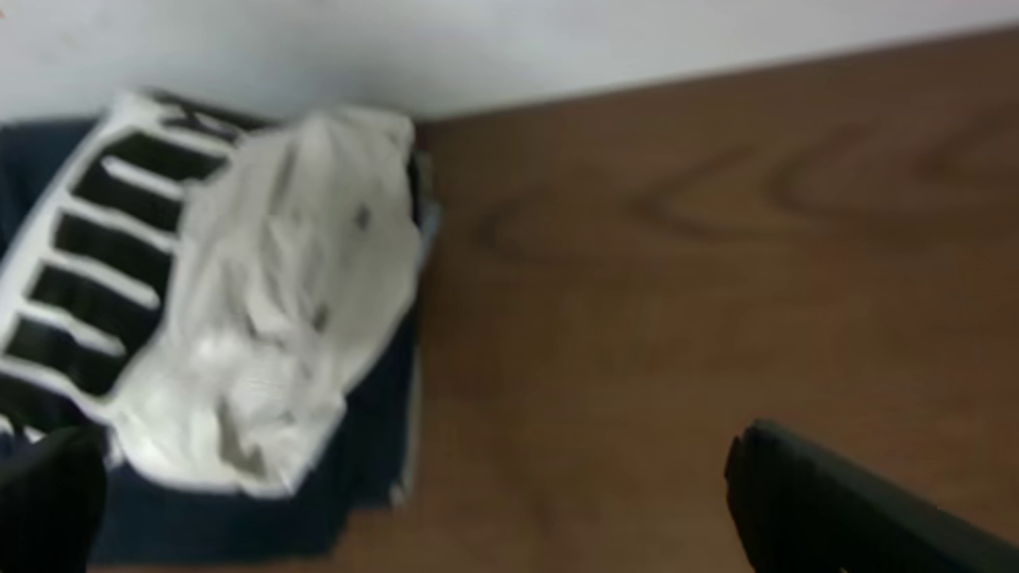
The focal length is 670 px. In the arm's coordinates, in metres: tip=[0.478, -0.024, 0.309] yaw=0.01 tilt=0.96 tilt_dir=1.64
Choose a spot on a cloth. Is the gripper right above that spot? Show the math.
Cloth: pixel (164, 526)
Spot straight below the gripper: (457, 555)
Gap right in the picture ≈ -0.148 m
Gap up in the picture ≈ 0.009 m
Picture right, in the arm's axes = (cos(yaw), sin(yaw)) = (cos(0.01), sin(0.01)) = (1.000, 0.010)
Picture up, in the arm's axes = (-sin(yaw), cos(yaw)) = (-0.010, 1.000)
Move = gap right × picture right + gap up × picture up = -0.148 × (1.000, 0.010) + 0.009 × (-0.010, 1.000) = (-0.148, 0.008) m
Target = tip + move = (0.478, -0.024) + (-0.148, 0.008) = (0.330, -0.016) m
Length of the move = √((-0.148)² + 0.008²) = 0.148 m
Lined up (within 0.02 m)? 0.148 ≥ 0.02, so no
